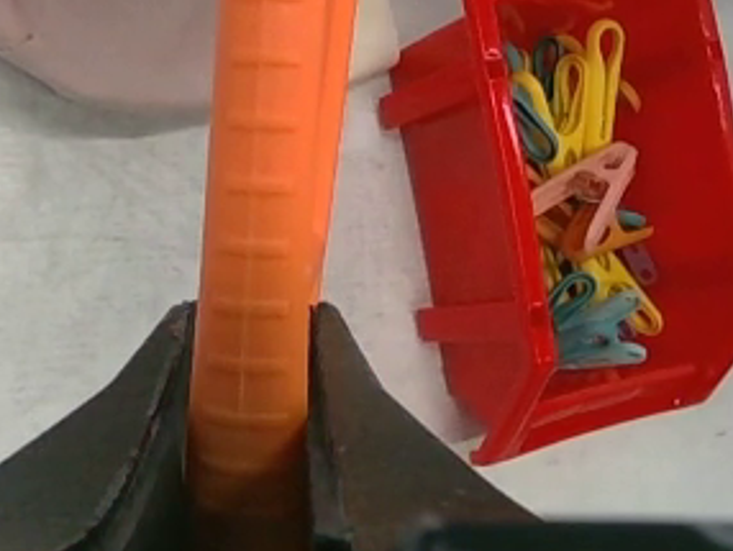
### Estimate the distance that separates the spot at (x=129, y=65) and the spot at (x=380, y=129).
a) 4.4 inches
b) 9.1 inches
a) 4.4 inches

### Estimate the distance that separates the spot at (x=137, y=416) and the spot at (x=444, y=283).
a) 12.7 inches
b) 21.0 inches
a) 12.7 inches

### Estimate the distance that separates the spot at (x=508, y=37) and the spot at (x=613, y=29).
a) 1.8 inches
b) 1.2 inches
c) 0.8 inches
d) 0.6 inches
a) 1.8 inches

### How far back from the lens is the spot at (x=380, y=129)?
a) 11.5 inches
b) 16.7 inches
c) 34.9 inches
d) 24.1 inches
b) 16.7 inches

